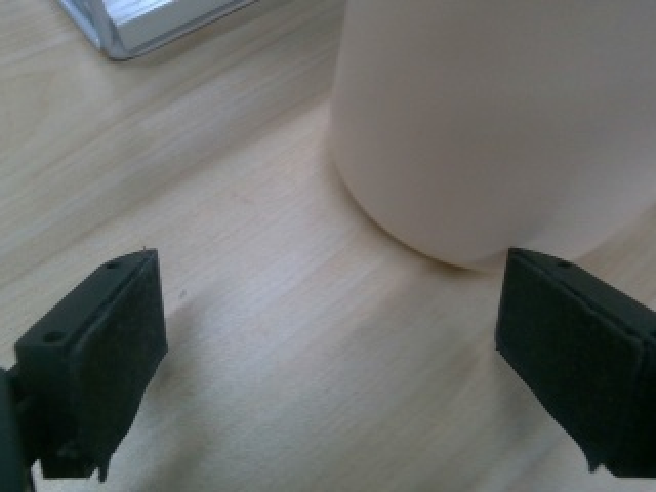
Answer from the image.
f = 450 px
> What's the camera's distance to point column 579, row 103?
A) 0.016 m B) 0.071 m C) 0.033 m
B
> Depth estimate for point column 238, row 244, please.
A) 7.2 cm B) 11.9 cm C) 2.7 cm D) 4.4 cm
B
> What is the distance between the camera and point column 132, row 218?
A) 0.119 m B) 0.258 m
A
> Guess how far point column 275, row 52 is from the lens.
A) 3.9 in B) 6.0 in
B
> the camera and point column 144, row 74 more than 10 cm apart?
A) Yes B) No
A
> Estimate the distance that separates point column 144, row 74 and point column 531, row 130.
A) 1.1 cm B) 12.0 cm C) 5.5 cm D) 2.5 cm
B
